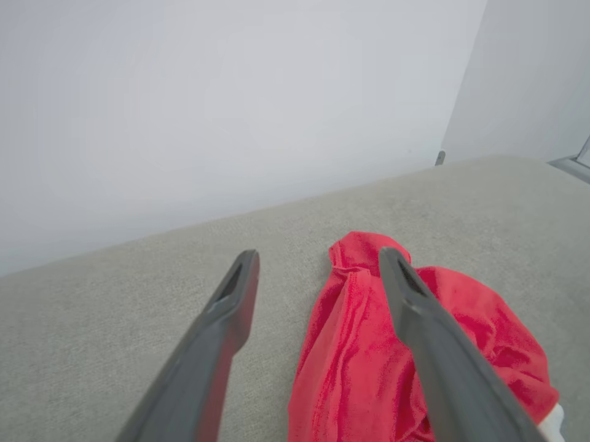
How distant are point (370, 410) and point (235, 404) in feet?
0.388

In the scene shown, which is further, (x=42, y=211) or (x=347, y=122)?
(x=347, y=122)

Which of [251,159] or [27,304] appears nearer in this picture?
[27,304]

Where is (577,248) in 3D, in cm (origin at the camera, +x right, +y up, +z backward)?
(38.2, -3.9, -36.8)

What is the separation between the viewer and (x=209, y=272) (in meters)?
0.348

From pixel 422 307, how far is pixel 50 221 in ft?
1.802

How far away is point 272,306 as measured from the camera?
12.03 inches

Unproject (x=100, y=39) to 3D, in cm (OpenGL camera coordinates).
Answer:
(-23.3, 21.8, -36.5)

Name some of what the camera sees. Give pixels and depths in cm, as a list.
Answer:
- red garment (360, 355): 19.8 cm

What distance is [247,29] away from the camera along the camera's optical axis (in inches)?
16.52

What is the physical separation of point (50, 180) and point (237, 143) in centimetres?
26.4

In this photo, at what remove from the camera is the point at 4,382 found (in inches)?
10.33

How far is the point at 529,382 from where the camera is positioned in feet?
0.605

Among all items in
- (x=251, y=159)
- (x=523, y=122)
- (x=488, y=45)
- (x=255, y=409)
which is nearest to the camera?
(x=255, y=409)

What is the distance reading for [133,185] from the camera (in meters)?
0.481

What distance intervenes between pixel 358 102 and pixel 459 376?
1.887 ft

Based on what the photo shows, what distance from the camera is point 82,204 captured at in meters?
0.466

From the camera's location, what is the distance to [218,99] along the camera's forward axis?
46.0 cm
